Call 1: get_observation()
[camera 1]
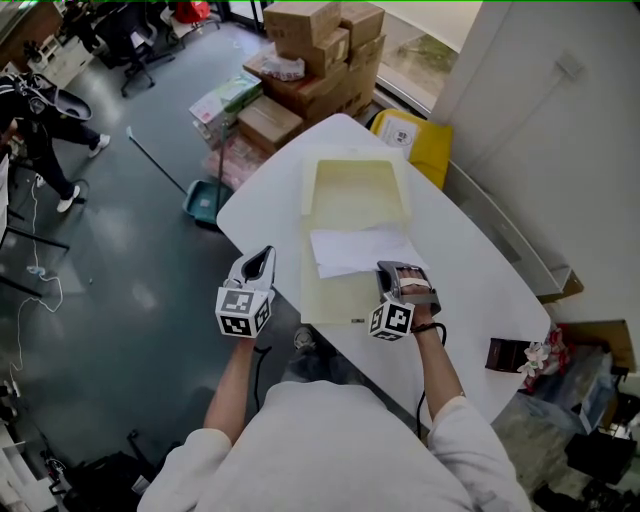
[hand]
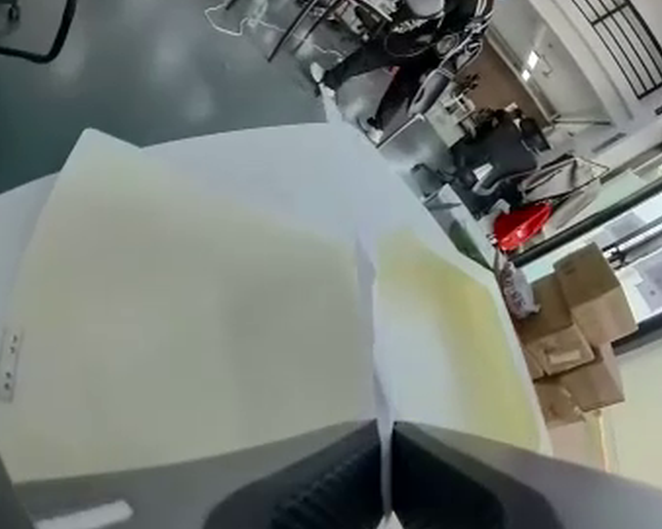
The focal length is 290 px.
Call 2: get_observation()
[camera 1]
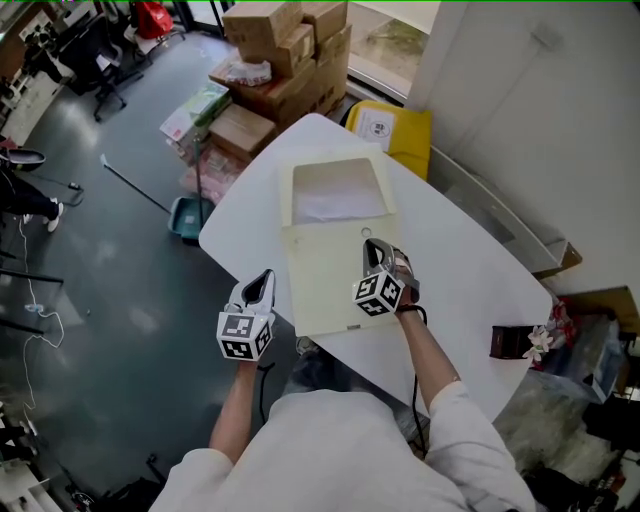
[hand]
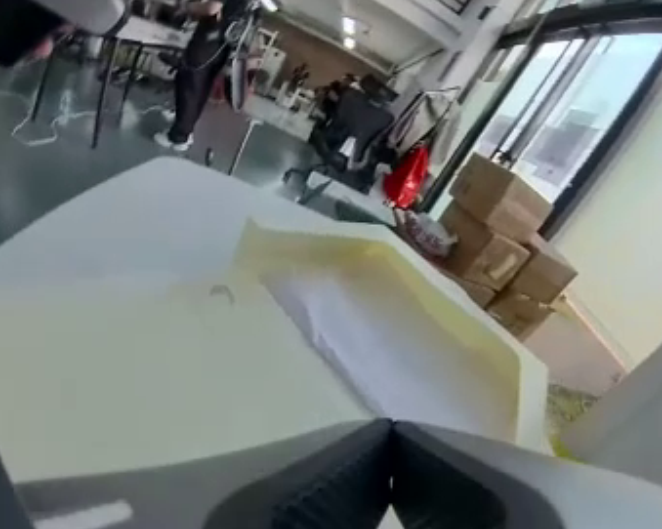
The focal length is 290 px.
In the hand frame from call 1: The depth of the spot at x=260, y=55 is 1.91 m.
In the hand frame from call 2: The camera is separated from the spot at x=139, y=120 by 2.37 m.
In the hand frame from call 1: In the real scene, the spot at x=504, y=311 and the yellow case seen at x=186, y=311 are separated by 0.42 m, point to point.
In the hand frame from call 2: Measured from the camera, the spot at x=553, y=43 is 1.72 m away.
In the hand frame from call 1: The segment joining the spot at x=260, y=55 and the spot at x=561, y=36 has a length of 3.92 m.
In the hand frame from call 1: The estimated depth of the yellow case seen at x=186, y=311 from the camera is 0.19 m.
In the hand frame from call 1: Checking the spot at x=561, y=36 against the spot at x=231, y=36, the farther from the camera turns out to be the spot at x=561, y=36.
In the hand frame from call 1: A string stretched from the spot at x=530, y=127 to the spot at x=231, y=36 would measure 2.29 m.
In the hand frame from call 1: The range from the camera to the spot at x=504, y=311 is 0.39 m.
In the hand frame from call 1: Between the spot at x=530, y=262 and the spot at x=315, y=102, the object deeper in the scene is the spot at x=530, y=262.
